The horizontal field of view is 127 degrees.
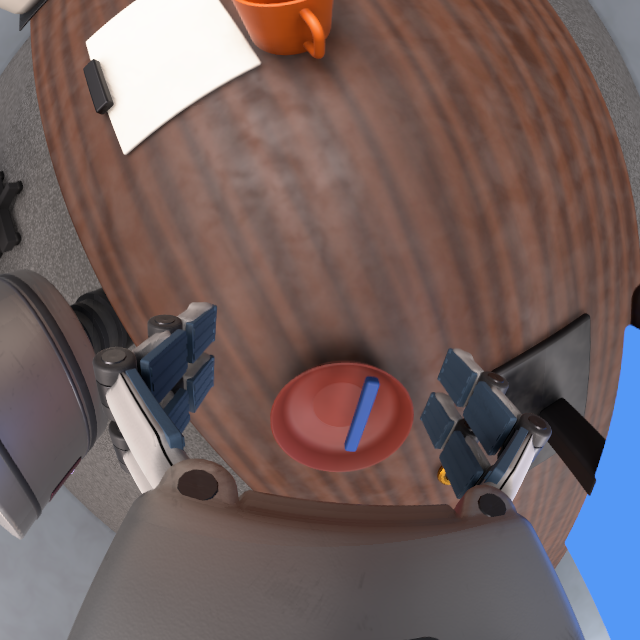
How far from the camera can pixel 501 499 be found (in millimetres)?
48

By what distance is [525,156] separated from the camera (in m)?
0.27

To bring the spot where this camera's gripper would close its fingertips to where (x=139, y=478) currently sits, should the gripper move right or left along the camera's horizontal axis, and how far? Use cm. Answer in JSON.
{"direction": "left", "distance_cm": 6.2}

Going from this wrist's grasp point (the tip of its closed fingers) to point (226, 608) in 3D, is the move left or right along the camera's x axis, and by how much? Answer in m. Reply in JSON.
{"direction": "left", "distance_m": 0.017}

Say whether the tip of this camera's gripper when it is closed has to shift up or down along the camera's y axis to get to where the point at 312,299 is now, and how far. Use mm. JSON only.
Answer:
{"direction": "up", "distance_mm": 50}

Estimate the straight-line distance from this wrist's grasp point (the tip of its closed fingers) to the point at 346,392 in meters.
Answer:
0.25

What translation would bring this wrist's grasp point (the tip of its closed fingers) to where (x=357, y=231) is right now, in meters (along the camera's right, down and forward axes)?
(0.038, -0.126, 0.170)

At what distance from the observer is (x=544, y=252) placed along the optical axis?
0.31m

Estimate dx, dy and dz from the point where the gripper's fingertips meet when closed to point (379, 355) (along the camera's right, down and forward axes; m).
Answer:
(0.073, 0.021, 0.222)

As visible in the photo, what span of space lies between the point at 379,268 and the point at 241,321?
182 millimetres

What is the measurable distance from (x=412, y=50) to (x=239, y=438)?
60.6 centimetres

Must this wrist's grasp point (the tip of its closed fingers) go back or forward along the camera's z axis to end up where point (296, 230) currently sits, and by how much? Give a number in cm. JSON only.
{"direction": "forward", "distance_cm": 17.0}

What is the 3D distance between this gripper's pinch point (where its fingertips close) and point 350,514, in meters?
0.10

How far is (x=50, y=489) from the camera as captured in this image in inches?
8.32

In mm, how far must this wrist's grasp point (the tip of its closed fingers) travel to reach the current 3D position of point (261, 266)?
217

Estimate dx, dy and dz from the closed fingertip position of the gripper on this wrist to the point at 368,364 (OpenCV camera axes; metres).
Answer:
(0.053, 0.028, 0.190)

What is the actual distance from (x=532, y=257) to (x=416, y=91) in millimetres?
265

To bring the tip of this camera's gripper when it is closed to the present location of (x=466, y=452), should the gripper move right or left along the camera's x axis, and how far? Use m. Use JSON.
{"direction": "right", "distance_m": 0.059}

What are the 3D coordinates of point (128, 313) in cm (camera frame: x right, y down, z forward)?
(-27.6, -0.9, 35.3)

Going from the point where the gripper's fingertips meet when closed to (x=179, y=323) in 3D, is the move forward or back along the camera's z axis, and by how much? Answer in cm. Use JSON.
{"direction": "back", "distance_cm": 4.1}
